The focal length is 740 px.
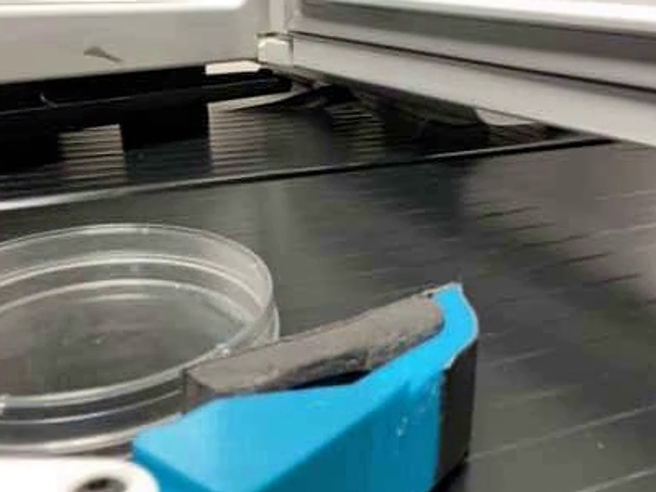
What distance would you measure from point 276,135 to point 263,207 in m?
0.12

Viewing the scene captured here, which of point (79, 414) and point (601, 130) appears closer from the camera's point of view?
point (79, 414)

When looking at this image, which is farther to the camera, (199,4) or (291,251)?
(199,4)

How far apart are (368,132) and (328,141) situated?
3.2 cm

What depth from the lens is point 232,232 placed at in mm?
299

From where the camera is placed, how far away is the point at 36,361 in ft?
0.66

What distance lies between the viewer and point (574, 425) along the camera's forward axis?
7.28 inches

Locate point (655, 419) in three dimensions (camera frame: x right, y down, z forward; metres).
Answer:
(0.083, 0.044, 0.188)

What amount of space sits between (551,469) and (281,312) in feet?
0.33

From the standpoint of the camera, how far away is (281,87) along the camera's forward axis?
47.7cm

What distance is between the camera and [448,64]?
34.3 centimetres

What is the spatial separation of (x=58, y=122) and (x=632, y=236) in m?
0.28

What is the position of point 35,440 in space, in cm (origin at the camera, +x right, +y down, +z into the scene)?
(-6.2, 4.1, 15.9)

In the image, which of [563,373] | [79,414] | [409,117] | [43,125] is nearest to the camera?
[79,414]

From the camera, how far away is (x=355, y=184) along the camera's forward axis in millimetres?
356

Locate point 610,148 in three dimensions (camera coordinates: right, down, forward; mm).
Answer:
(161, -56, 417)

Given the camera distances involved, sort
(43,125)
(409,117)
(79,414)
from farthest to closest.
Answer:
(409,117)
(43,125)
(79,414)

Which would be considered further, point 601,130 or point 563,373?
point 601,130

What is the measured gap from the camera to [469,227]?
0.31 metres

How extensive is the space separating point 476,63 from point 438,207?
6.8 centimetres

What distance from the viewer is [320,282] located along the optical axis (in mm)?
256

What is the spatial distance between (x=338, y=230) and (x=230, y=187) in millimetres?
71

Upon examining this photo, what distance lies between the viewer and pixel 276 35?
1.515ft
